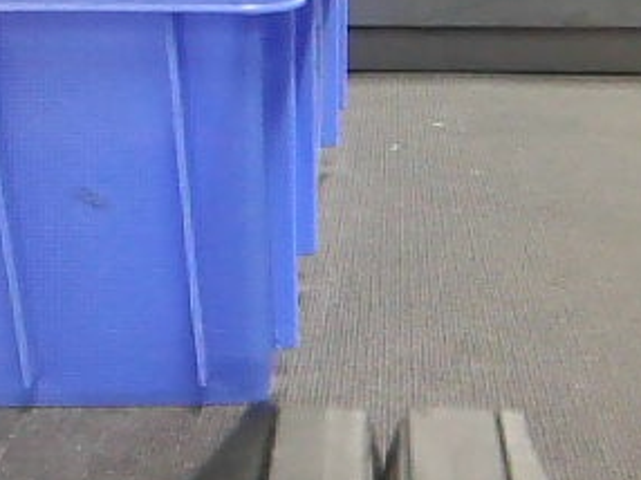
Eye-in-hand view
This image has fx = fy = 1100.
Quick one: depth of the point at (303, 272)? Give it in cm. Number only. 56
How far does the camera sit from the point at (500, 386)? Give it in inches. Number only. 18
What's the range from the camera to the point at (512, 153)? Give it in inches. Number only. 30
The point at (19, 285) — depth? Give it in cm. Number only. 40
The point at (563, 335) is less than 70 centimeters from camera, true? Yep.
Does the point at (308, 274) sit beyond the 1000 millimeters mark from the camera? Nope.
